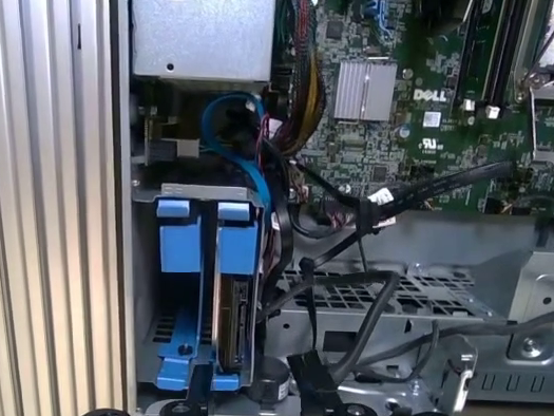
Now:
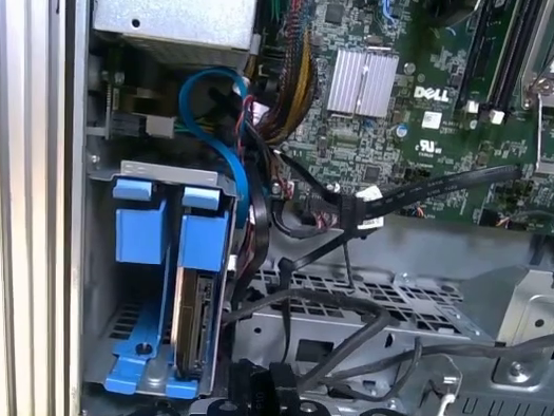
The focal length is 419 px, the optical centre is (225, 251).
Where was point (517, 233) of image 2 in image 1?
[521, 218]
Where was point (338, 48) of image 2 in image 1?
[340, 60]
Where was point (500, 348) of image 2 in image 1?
[512, 326]
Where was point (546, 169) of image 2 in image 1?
[542, 157]
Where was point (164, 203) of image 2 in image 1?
[200, 217]
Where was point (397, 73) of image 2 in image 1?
[396, 79]
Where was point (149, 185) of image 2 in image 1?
[187, 203]
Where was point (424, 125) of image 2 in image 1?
[425, 124]
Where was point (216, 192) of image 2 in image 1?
[246, 205]
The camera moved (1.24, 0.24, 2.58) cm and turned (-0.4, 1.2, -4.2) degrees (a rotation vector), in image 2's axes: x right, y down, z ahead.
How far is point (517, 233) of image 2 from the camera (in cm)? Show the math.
Same point in image 1: (521, 218)
Lens distortion: small
With the camera's turn undone = (521, 218) rotated by (0.4, -1.2, 4.2) degrees = (510, 237)
Parallax in x = 510 - 517 = -7 px, too small to triangulate
Depth by eye ~ 34.8 cm
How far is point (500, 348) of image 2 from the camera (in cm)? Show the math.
Same point in image 1: (512, 326)
Lens distortion: small
With the camera's turn undone = (512, 326) rotated by (0.4, -1.2, 4.2) degrees = (493, 342)
Parallax in x = 493 - 500 = -7 px, too small to triangulate
Depth by eye ~ 23.7 cm
